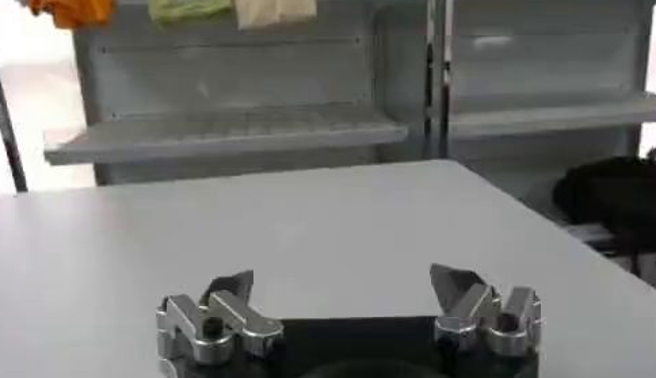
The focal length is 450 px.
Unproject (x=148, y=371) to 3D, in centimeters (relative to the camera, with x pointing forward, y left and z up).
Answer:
(26.2, 10.5, -10.6)

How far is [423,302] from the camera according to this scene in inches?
12.49

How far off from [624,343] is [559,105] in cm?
133.9

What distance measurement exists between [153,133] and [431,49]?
2.472 feet

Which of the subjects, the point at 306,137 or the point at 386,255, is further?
the point at 306,137

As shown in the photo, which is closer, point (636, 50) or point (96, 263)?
point (96, 263)

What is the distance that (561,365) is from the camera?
25.1 cm

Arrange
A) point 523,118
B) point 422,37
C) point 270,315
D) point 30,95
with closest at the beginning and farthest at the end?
point 270,315 → point 422,37 → point 523,118 → point 30,95

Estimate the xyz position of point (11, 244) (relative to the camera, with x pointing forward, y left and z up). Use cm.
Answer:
(44.0, 31.0, -5.4)

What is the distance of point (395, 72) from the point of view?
1299 millimetres

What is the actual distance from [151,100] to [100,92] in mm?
152

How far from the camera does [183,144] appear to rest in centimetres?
111.0

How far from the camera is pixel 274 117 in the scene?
4.410 ft

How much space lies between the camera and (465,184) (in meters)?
0.552

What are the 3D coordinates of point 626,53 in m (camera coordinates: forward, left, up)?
(1.600, -1.089, 0.493)

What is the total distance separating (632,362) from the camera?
0.818 feet

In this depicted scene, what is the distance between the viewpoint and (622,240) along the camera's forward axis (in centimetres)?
123.7

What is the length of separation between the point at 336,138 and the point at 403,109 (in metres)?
0.227

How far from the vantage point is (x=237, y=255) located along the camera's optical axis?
0.400 meters

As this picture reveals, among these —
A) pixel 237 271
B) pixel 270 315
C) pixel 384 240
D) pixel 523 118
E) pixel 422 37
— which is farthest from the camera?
pixel 523 118

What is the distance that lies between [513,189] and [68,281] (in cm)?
157.9

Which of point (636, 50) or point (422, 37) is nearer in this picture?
point (422, 37)

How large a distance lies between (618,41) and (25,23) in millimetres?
2077
